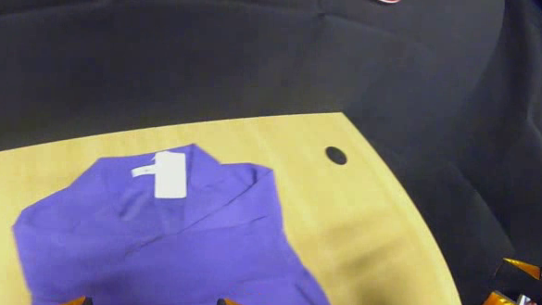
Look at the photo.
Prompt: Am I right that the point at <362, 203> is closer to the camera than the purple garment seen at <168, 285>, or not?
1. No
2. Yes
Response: 1.

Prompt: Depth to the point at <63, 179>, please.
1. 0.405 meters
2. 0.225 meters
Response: 1.

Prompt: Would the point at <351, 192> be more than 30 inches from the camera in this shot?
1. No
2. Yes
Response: 1.

